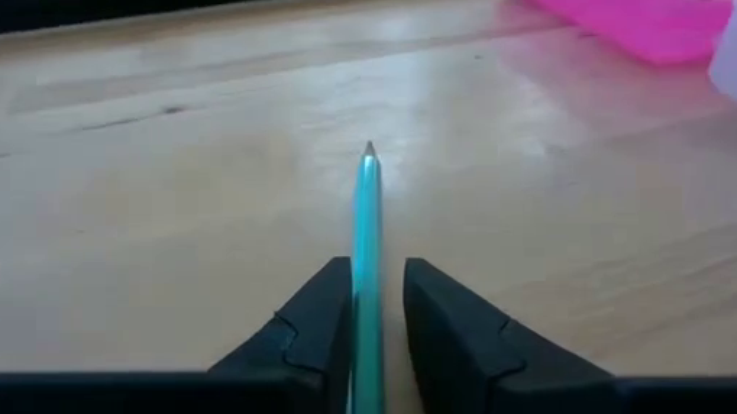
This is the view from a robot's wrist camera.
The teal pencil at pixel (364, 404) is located 0.029 m from the end effector's fingertips.
